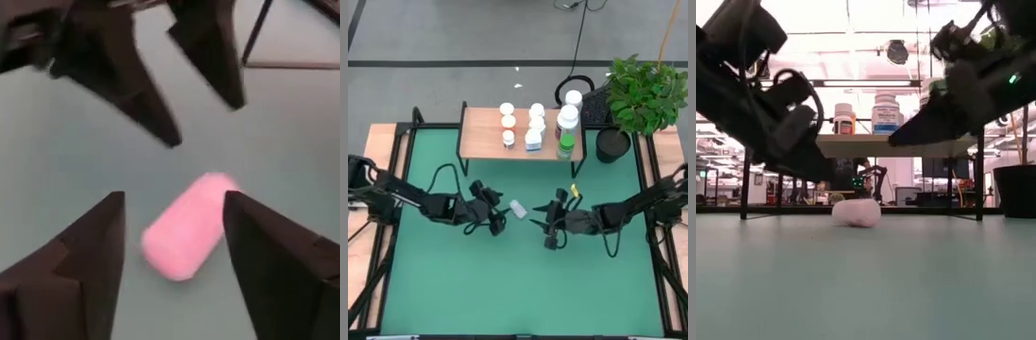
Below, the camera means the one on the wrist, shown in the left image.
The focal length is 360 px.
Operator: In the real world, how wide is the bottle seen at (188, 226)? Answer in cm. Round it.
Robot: About 3cm, judging by the image.
